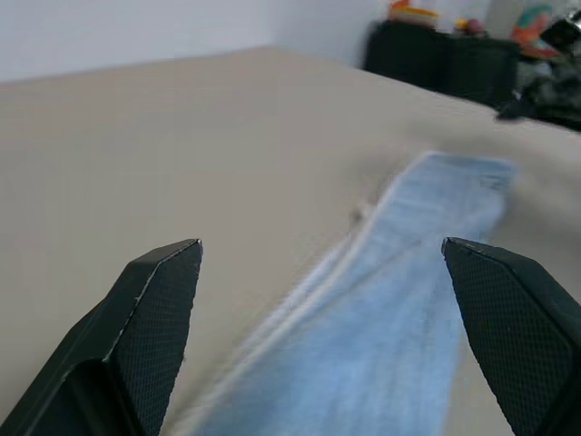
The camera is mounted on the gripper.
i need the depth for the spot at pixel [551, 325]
6.1 cm
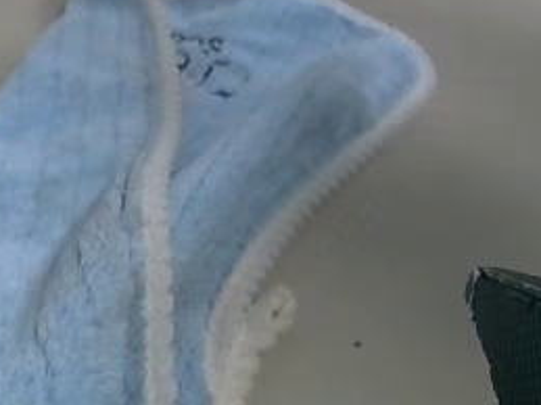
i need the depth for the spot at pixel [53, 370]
17.8 cm
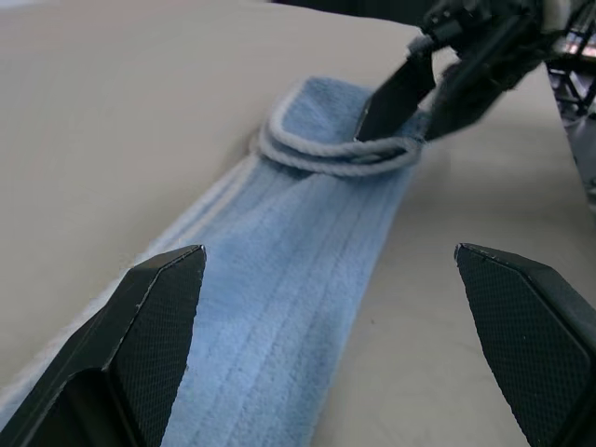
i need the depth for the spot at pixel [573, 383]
6.0 cm
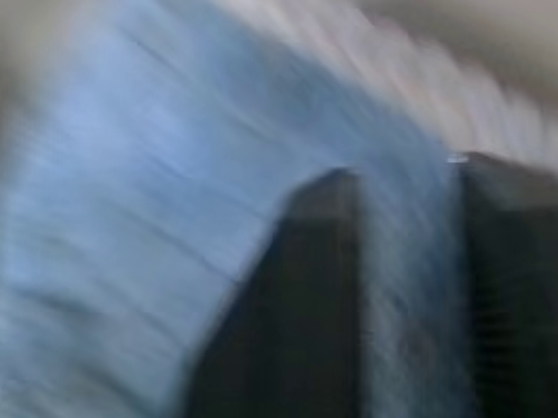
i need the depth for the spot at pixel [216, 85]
13.6 cm
